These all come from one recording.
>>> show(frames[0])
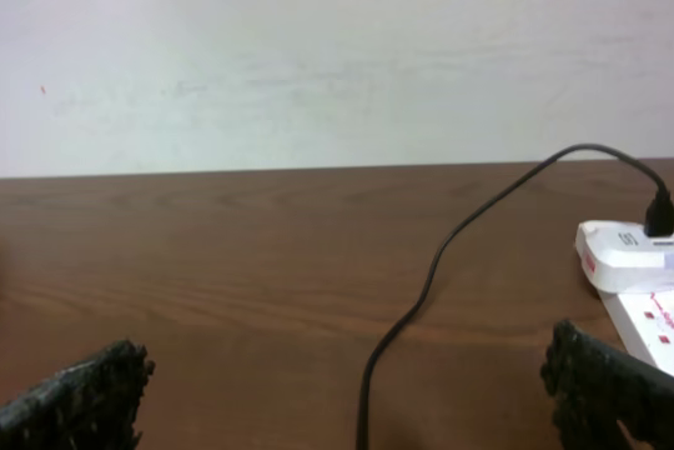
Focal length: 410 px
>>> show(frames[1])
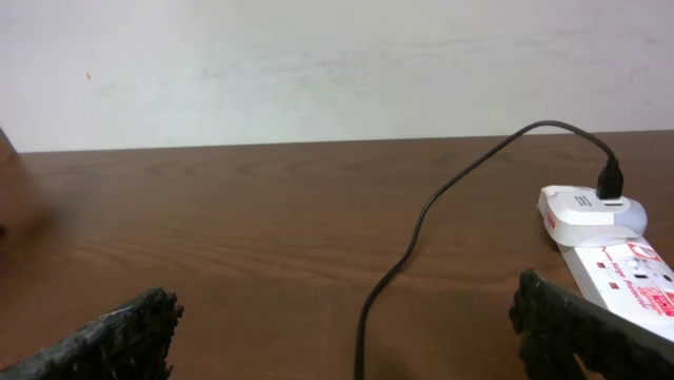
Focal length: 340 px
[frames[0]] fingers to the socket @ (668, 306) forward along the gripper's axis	16.1 centimetres
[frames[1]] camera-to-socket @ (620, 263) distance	27.6 centimetres
